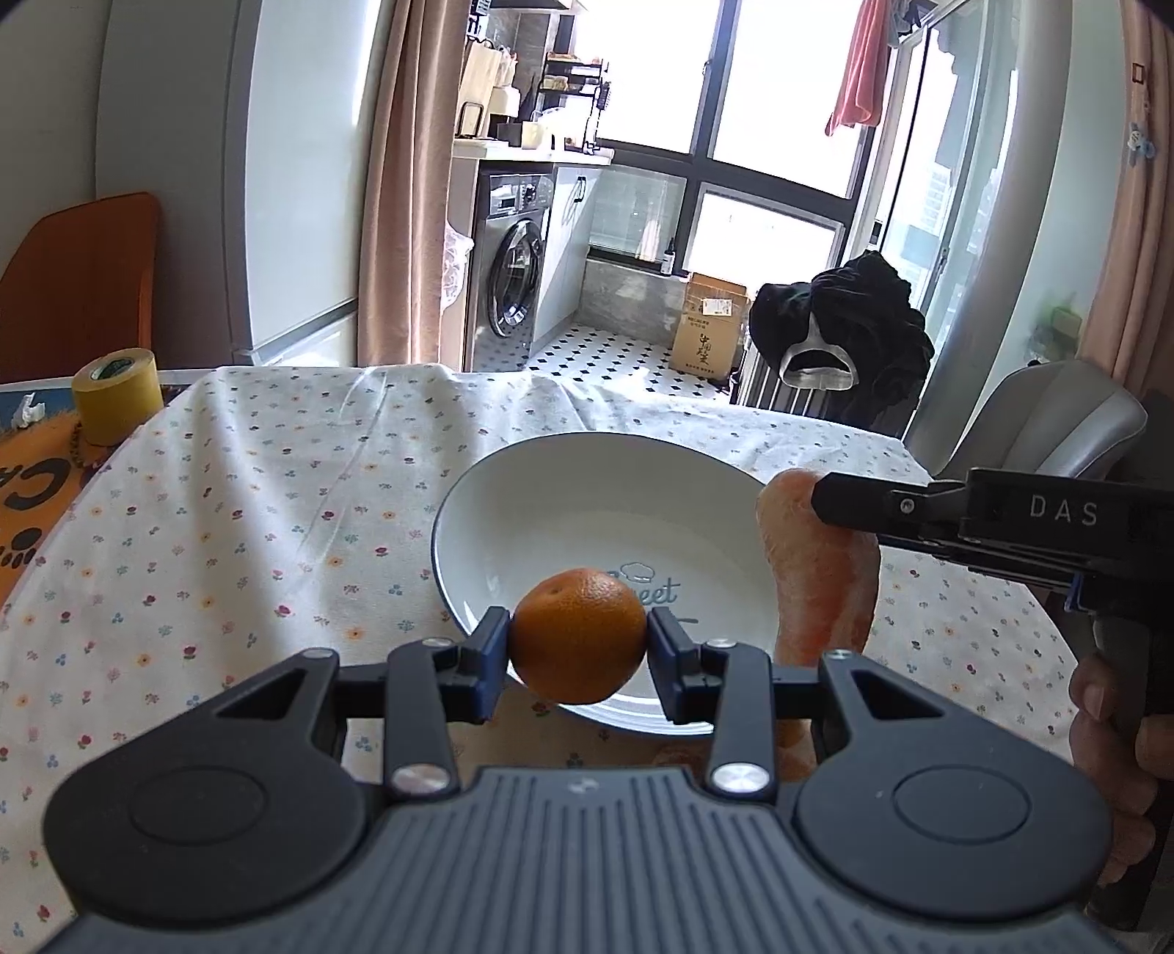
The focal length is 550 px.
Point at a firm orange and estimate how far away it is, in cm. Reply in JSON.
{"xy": [577, 630], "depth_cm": 12.5}
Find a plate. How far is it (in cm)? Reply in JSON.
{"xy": [658, 514], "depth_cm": 32.6}
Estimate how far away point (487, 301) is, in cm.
168.0
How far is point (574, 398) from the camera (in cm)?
45.8
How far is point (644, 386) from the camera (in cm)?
230.9
